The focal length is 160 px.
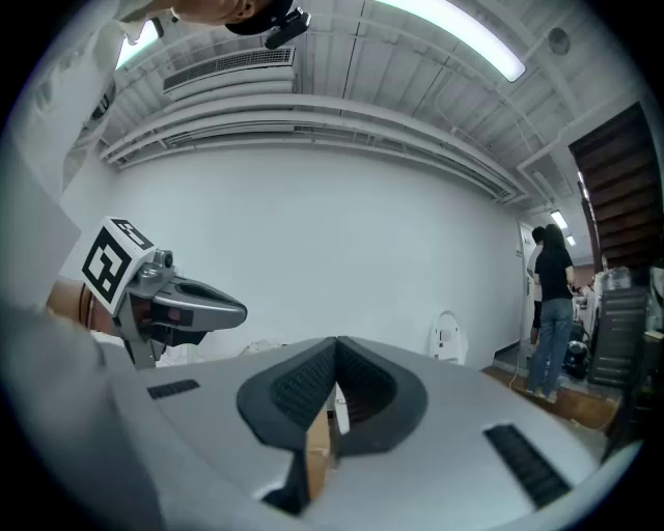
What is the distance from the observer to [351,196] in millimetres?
1380

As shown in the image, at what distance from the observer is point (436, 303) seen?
1.316 meters

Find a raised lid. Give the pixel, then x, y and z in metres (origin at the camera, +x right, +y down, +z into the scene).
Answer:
(445, 338), at (1.018, 0.716, 1.179)

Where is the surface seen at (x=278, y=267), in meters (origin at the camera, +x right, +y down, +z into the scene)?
(-0.449, 0.048, 1.200)

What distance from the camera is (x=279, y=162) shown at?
135.5 centimetres

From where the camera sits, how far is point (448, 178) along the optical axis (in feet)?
5.315

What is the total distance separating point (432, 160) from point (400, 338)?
1.877m

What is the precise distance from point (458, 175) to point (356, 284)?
2089mm

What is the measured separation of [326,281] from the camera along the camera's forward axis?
1.227 meters

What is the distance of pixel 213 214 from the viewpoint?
3.925 ft

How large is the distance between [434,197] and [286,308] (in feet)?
6.157

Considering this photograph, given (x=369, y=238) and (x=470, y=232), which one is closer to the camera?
(x=369, y=238)

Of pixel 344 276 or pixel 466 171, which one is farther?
pixel 466 171

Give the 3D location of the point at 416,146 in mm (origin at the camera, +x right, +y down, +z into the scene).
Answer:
(875, -1231, 1348)

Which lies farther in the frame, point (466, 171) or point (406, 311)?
point (466, 171)

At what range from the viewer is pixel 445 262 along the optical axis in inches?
55.07

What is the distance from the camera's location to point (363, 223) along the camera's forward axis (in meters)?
1.350

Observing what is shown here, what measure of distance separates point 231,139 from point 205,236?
3.628 ft
